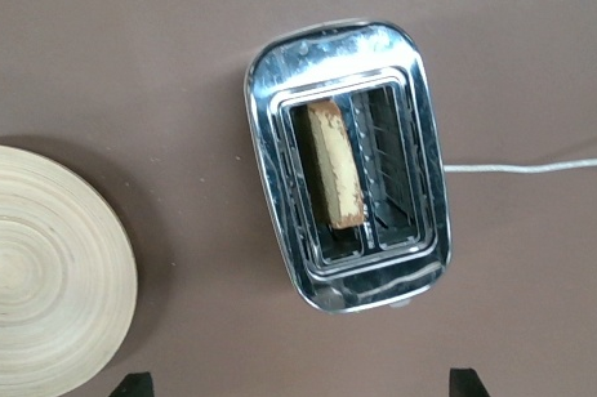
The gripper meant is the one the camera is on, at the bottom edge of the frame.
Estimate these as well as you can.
Q: The toaster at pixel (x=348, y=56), left of the hand or right of it? Tell me briefly.
A: Going by the photo, right.
Q: On the wrist camera, does the arm need to shift up or down to be pointed dead at the toaster? Answer in a sentence.
A: Shift up, then it points at the toaster.
Q: How far is the toaster from me, looking through this camera? No need to be exact. Tell me briefly.
A: Maybe 40 centimeters.
